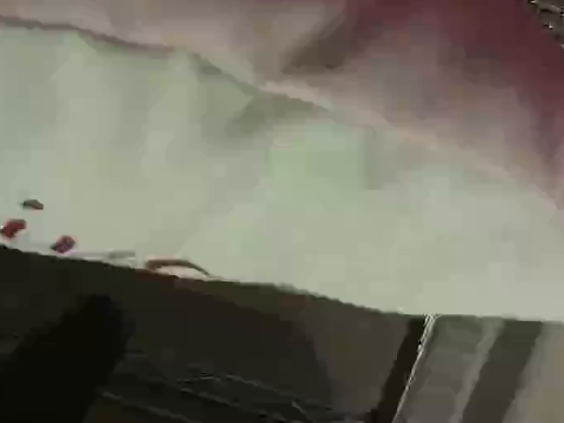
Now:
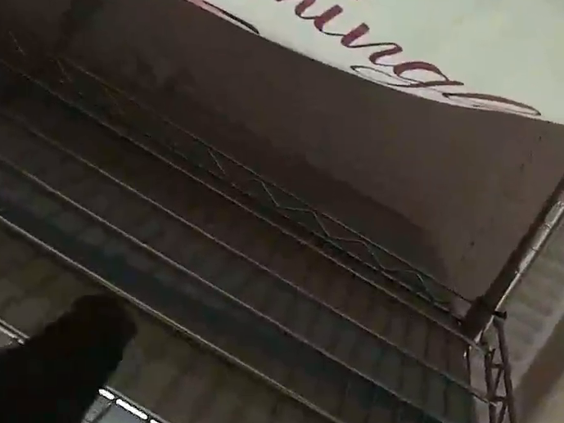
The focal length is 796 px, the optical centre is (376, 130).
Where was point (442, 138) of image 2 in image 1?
hidden
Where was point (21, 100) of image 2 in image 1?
out of view
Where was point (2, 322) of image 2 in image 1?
out of view
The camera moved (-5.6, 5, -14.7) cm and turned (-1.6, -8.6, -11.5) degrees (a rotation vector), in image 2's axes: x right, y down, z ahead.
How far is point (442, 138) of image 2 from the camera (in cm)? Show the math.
Same point in image 1: hidden, so can't triangulate
Depth ≈ 90.3 cm
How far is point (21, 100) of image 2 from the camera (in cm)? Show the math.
Same point in image 1: out of view, so can't triangulate
Depth ≈ 69.5 cm
